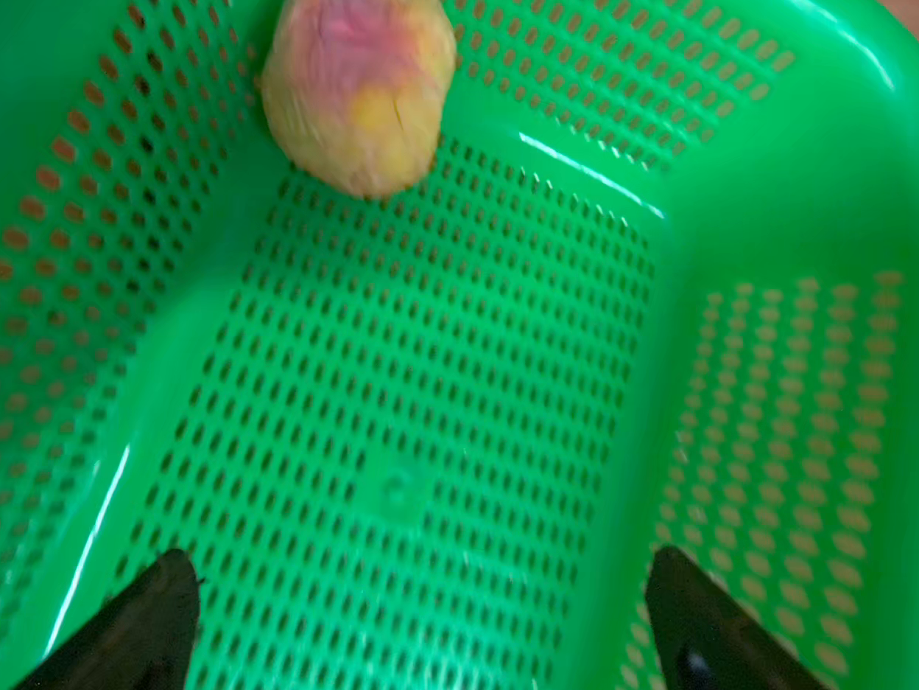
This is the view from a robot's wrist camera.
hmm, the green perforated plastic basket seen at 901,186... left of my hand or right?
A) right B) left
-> A
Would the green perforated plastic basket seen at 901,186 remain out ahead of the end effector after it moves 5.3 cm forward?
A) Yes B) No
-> A
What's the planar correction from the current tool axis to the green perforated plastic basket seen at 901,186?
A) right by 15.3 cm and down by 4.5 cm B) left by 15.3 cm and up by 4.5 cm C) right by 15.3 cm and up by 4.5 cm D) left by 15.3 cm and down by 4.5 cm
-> C
